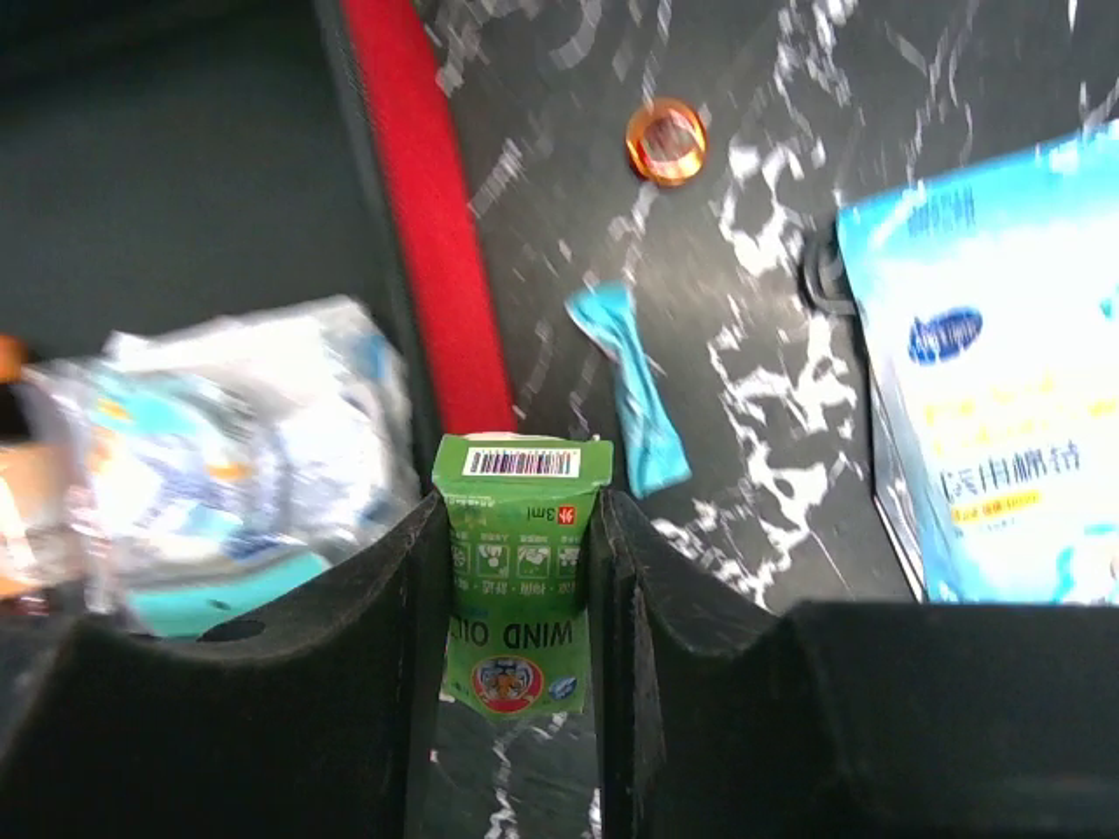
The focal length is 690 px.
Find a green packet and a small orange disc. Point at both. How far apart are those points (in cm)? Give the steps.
Green packet: at (518, 493), depth: about 12.9 cm
Small orange disc: at (667, 135), depth: about 22.4 cm
Offset in the image plane: about 11.6 cm
Depth offset = 22.4 - 12.9 = 9.5 cm
Distance = sqrt(offset in the image plane^2 + depth offset^2) = sqrt(11.6^2 + 9.5^2) = 15.0 cm
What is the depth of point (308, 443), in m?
0.211
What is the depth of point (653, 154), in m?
0.226
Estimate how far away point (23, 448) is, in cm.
22.6
